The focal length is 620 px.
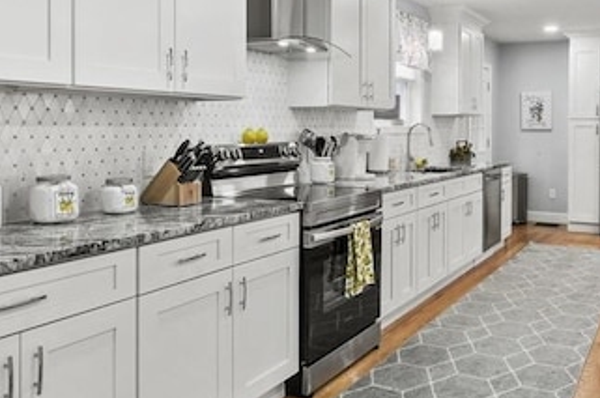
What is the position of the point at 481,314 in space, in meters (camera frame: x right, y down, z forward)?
(1.23, 0.79, 4.17)

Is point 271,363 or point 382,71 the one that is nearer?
point 271,363

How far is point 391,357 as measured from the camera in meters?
3.51

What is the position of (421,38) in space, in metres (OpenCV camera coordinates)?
(1.14, -1.52, 5.69)

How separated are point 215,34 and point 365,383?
1841 mm

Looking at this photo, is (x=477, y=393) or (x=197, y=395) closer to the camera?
(x=197, y=395)

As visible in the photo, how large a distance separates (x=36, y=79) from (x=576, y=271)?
454 cm

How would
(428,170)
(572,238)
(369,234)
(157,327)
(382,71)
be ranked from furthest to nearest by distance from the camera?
(572,238) → (428,170) → (382,71) → (369,234) → (157,327)

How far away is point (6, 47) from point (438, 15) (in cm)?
464

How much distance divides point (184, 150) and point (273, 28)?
86 centimetres

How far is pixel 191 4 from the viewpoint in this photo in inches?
111

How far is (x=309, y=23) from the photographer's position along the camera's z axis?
385 centimetres

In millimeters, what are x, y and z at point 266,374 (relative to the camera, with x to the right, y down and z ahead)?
(-125, 750, 2857)

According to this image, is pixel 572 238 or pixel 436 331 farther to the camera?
pixel 572 238

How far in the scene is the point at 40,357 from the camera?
1953 mm

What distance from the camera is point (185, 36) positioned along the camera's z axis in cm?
281

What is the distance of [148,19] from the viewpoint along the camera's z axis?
264 cm

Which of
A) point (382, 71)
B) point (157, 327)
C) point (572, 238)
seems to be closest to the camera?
point (157, 327)

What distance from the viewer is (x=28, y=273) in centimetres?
190

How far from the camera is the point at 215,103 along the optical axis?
349 centimetres

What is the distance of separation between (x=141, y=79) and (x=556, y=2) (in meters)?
4.30

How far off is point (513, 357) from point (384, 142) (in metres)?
2.15

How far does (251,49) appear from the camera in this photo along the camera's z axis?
3708mm
